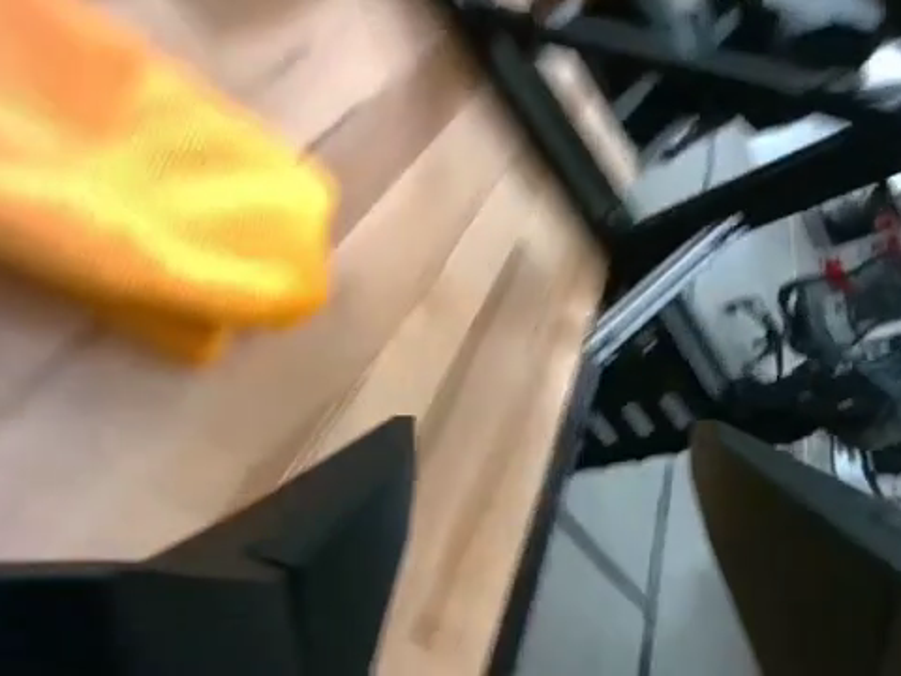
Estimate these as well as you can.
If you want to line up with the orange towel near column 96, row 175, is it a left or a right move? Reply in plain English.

Left, I think.

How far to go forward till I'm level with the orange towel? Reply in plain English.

That'd be 118mm.

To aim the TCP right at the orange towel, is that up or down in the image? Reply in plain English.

Looks like up.

